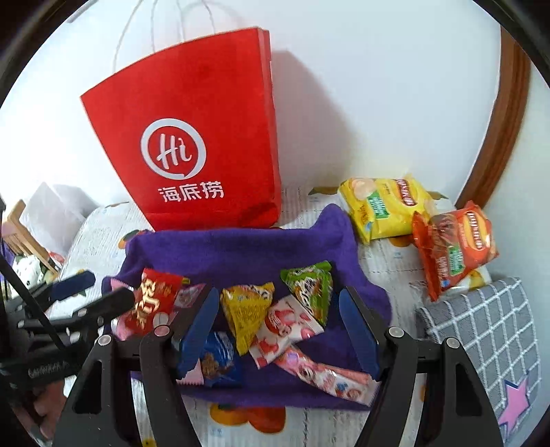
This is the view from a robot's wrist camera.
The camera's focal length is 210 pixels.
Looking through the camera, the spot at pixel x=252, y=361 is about 8.0 inches away.
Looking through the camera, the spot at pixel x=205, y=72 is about 5.6 inches away.
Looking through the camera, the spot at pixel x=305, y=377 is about 6.6 inches away.
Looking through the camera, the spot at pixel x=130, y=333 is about 6.7 inches away.
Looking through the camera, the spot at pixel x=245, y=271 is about 10.9 inches away.
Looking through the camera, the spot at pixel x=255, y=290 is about 9.0 inches away.
